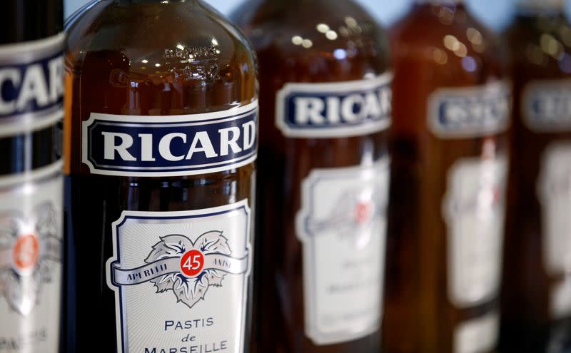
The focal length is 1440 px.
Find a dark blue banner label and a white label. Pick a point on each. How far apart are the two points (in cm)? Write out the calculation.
Dark blue banner label: pixel (170, 142), depth ≈ 66.5 cm
White label: pixel (344, 250), depth ≈ 79.3 cm
Offset across the image ≈ 10.2 cm
Depth offset = 79.3 - 66.5 = 12.8 cm
Straight-line distance = √(offset across the image² + depth offset²) = √(10.2² + 12.8²) = 16.4 cm
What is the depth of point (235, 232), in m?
0.694
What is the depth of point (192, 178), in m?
0.673
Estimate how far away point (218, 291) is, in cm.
69.2
